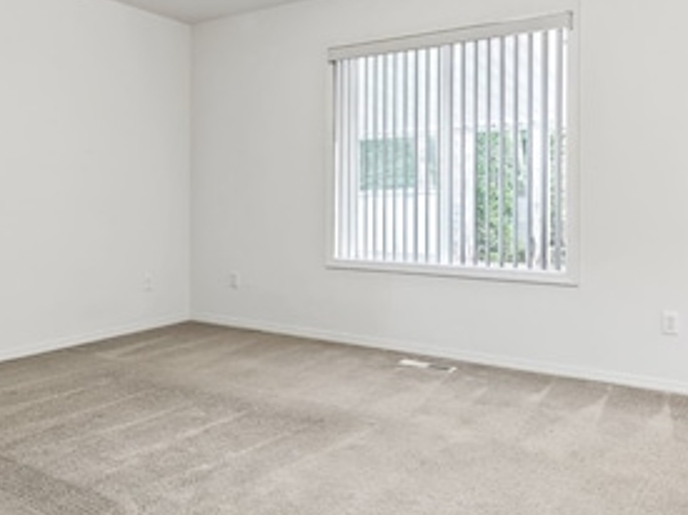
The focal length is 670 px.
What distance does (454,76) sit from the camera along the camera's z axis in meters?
4.88

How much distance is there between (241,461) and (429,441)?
35.6 inches

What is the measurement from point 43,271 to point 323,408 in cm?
241

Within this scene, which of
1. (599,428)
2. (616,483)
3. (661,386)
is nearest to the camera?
(616,483)

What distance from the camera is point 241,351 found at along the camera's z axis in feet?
16.0

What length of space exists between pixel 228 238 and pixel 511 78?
8.55 ft

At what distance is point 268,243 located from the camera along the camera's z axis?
5.64 metres

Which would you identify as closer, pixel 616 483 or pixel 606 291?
pixel 616 483

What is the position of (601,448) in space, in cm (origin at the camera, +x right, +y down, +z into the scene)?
(110, 85, 328)

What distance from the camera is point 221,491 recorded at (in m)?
2.54

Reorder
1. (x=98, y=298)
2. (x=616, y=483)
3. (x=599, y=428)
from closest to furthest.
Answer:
(x=616, y=483), (x=599, y=428), (x=98, y=298)

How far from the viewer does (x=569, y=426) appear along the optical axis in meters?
3.56

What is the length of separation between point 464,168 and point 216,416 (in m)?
2.50

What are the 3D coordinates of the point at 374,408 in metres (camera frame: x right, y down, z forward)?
(0.12, 0.81, 3.68)

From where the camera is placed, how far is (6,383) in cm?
376

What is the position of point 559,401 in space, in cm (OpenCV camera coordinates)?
(112, 78, 398)

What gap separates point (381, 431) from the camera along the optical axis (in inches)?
132

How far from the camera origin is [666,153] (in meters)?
4.28

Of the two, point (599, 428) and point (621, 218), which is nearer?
point (599, 428)

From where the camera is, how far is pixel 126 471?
264cm

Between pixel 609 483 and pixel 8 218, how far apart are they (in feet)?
12.5

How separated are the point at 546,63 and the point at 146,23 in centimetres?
316
